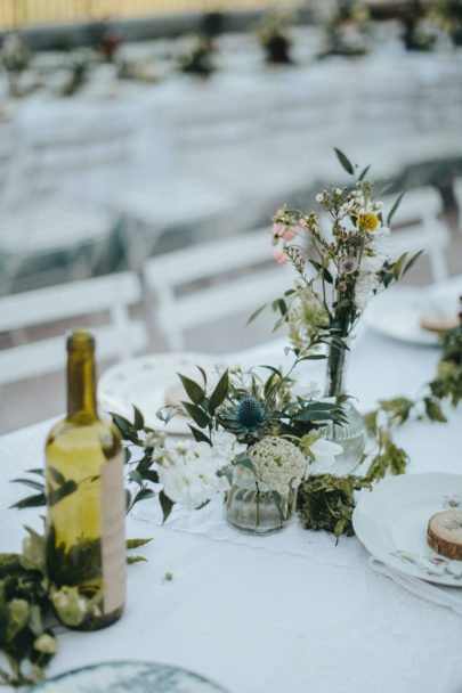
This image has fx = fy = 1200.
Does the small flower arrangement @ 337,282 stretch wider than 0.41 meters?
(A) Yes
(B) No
B
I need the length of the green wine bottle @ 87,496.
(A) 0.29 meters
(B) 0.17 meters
A
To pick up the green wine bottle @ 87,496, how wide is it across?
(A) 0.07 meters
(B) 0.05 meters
A
